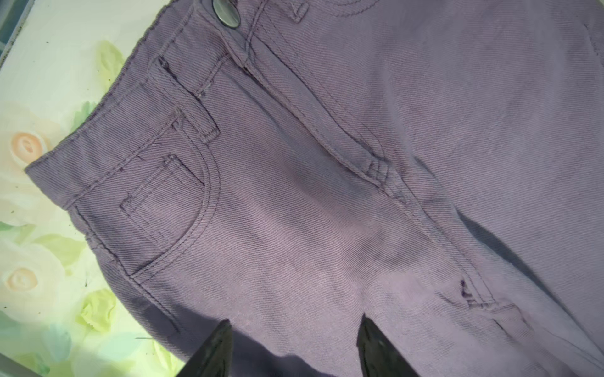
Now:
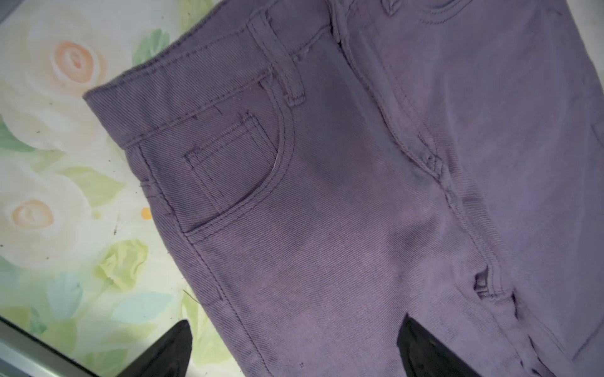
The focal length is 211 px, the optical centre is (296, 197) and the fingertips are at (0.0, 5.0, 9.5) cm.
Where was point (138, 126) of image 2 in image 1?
[71, 189]
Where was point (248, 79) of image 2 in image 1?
[161, 125]
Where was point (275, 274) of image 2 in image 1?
[227, 302]
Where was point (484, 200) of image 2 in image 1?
[453, 198]
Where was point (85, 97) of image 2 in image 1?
[25, 173]
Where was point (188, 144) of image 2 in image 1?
[122, 195]
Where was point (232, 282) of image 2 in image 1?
[187, 312]
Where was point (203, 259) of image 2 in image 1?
[153, 296]
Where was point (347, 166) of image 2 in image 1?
[280, 188]
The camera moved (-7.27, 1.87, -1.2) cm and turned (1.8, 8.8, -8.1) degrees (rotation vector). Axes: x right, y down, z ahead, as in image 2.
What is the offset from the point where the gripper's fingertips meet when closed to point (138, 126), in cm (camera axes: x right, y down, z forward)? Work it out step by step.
Same point in image 1: (71, 189)
Lens distortion: small
Corrected for the turn = (71, 189) rotated by (-1.8, -8.8, 8.1) degrees = (-8, 154)
Shift in x = -8 - 138 = -146 px
Pixels from centre = -8 - 296 = -304 px
Depth = (focal length × move right - pixels from centre × move ahead) / shift = (211 × (-7.27) - (-304) × (-1.2)) / (-146) = (-1533.97 - 364.8) / (-146) = -1898.77 / (-146) = 13.0 cm
Right of the camera ≈ -9.7 cm
Down from the camera ≈ -4.1 cm
From the fingertips = (right, down, depth) - fingertips = (-9.7, -4.1, 13.0) - (0.0, 5.0, 9.5) = (-9.7, -9.1, 3.5) cm
Would the fingertips close on that exact spot? no
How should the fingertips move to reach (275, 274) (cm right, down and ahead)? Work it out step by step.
Same point in image 1: (227, 302)
Lens distortion: small
Corrected for the turn = (227, 302) rotated by (-1.8, -8.8, 8.1) degrees = (171, 304)
Shift in x = 171 - 275 = -104 px
Pixels from centre = 171 - 296 = -125 px
Depth = (focal length × move right - pixels from centre × move ahead) / shift = (211 × (-7.27) - (-125) × (-1.2)) / (-104) = (-1533.97 - 150) / (-104) = -1683.97 / (-104) = 16.2 cm
Right of the camera ≈ -1.6 cm
Down from the camera ≈ 5.5 cm
From the fingertips = (right, down, depth) - fingertips = (-1.6, 5.5, 16.2) - (0.0, 5.0, 9.5) = (-1.6, 0.5, 6.7) cm
Would the fingertips close on that exact spot? no
